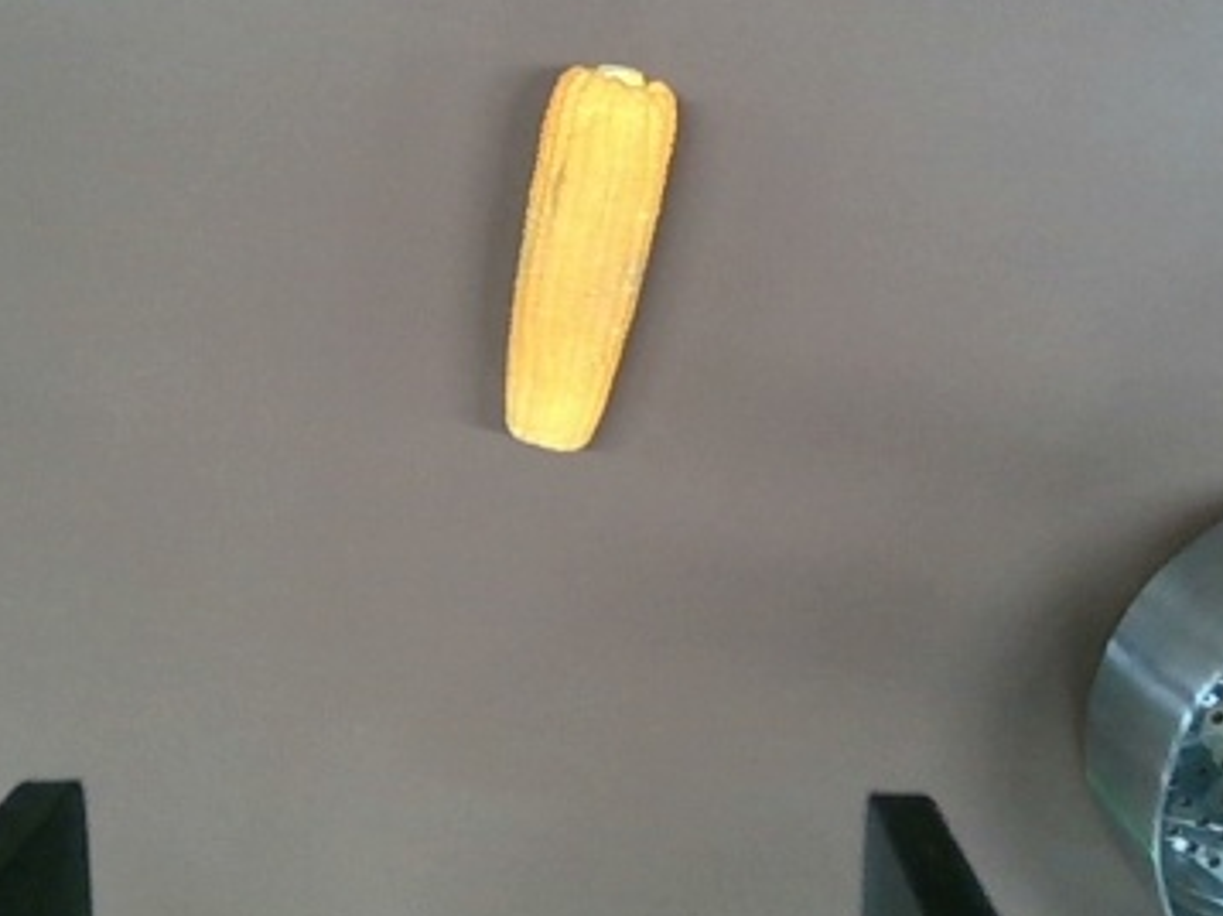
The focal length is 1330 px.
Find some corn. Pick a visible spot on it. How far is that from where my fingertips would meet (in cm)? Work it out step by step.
Where the fingertips would meet: pixel (488, 821), depth ~ 16.4 cm
Corn: pixel (609, 121), depth ~ 50.1 cm
Ahead = object depth - fingertip depth = 50.1 - 16.4 = 33.7 cm
Right of the fingertips ~ 2.4 cm
Down from the fingertips ~ -14.2 cm
Total distance = sqrt(ahead**2 + right**2 + down**2) = sqrt(33.7**2 + 2.4**2 + (-14.2)**2) = 36.6 cm
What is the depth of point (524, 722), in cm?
61.4
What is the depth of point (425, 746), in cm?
61.6
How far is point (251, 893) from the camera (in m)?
0.64
